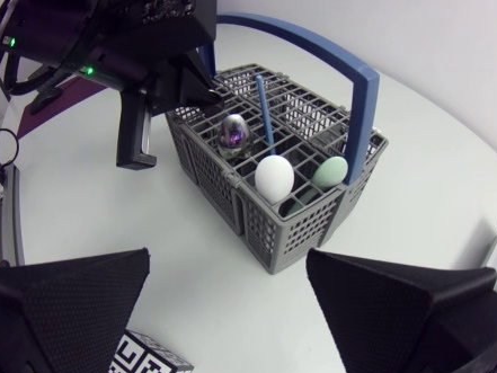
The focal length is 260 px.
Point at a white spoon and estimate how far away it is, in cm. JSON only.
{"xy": [274, 177], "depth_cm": 16.9}
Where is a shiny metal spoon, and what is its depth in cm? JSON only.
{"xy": [232, 134], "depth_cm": 19.6}
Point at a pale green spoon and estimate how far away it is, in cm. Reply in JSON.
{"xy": [331, 172], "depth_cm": 17.0}
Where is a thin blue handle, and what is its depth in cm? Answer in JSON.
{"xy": [264, 107], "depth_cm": 18.5}
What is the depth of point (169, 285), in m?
0.268
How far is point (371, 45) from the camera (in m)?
0.535
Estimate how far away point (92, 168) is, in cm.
40.1
